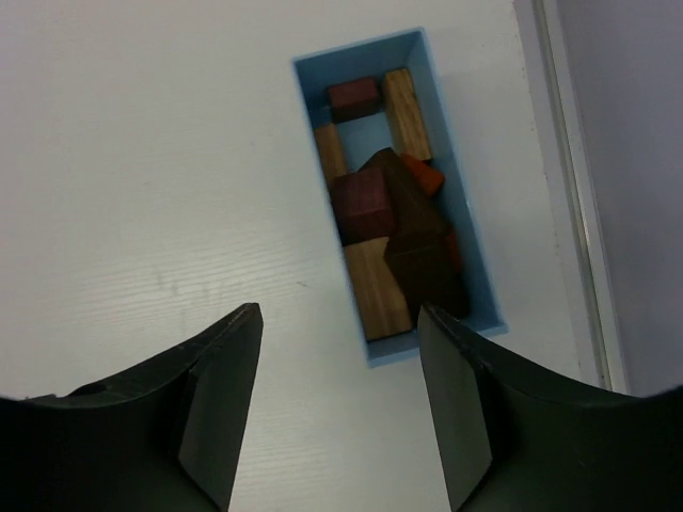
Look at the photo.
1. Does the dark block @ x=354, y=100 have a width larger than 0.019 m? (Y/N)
Y
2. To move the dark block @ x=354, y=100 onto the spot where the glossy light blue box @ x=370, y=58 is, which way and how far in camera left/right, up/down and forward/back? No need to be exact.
0.01 m right; 0.02 m up; 0.02 m back
